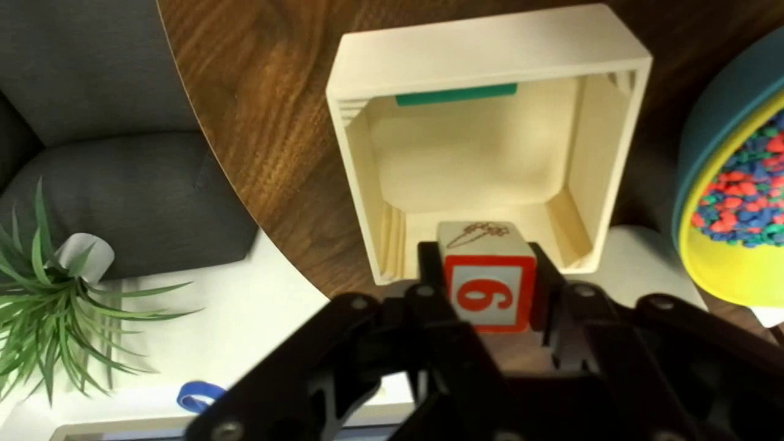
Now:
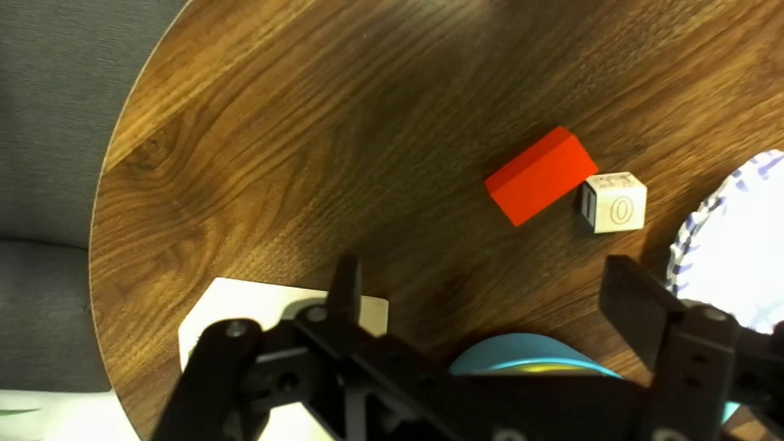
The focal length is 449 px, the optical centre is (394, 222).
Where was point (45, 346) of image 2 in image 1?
[174, 229]
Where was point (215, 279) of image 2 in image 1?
[342, 38]
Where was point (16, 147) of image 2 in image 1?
[62, 35]
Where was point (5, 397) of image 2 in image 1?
[161, 279]
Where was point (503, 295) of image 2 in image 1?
out of view
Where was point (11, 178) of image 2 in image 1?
[74, 72]
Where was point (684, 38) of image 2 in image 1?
out of view
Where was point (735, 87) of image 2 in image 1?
out of view
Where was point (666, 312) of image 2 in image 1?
on the gripper
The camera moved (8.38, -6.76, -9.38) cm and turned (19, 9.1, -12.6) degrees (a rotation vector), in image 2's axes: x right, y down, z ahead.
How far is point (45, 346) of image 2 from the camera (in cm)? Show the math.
In image 1: (174, 229)
Lens distortion: small
With the camera's turn undone = (174, 229) rotated by (-19, -9.1, 12.6) degrees = (51, 326)
Disparity in y = 326 - 346 = -20 px
Pixels from centre = 326 - 222 = 104 px
Depth = (focal length * move down - pixels from centre * move ahead) / disparity = (449 * (-6.76) - 104 * (-9.38)) / (-20) = (-3035.24 - (-975.52)) / (-20) = -2059.72 / (-20) = 103.0 cm
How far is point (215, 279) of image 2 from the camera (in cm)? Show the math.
In image 1: (342, 38)
Lens distortion: small
With the camera's turn undone = (342, 38) rotated by (-19, -9.1, 12.6) degrees = (299, 179)
Disparity in y = 179 - 279 = -100 px
Pixels from centre = 179 - 222 = -43 px
Depth = (focal length * move down - pixels from centre * move ahead) / disparity = (449 * (-6.76) - (-43) * (-9.38)) / (-100) = (-3035.24 - 403.34) / (-100) = -3438.58 / (-100) = 34.4 cm
